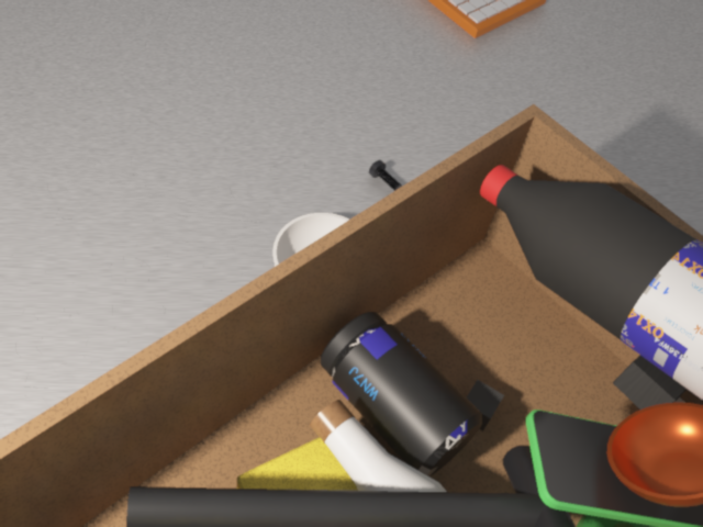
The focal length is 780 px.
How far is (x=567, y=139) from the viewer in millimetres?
632

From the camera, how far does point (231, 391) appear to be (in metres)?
0.600

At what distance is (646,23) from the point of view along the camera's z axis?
40.06 inches

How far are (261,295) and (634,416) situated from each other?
0.908 feet

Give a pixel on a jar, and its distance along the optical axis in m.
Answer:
(400,393), 0.597 m

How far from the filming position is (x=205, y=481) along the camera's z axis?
2.000ft

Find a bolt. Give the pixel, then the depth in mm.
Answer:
(381, 172), 801 mm

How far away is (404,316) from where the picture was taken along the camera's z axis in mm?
716

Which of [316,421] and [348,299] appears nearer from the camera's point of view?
[316,421]

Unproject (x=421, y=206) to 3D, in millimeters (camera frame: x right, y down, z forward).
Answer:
(54, -44, 609)

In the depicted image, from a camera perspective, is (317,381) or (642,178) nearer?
(317,381)

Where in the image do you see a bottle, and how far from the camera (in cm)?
[612, 265], 53.2 cm

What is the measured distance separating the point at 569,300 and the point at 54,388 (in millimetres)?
416

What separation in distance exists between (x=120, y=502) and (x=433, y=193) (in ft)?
1.098

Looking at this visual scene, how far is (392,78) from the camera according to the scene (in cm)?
90.3

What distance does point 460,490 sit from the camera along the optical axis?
2.061ft

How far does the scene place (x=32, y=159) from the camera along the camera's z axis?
0.777 meters

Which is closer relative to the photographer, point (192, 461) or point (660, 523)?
point (660, 523)

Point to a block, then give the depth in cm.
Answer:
(648,384), 58.2 cm

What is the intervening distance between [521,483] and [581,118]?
1.628 feet

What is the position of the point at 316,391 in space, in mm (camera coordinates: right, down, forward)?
(-29, 108, 664)
